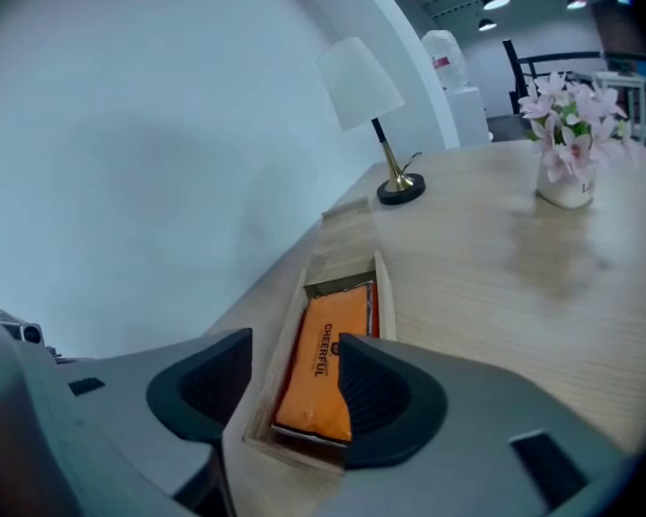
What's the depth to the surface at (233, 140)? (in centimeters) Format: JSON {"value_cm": 37.3}
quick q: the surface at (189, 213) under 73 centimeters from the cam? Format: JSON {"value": true}
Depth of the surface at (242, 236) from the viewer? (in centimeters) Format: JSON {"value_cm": 44.1}
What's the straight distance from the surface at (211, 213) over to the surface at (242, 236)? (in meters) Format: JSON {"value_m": 0.100}
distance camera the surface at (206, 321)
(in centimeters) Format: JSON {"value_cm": 40.9}
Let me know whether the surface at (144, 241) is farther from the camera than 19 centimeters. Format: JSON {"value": true}
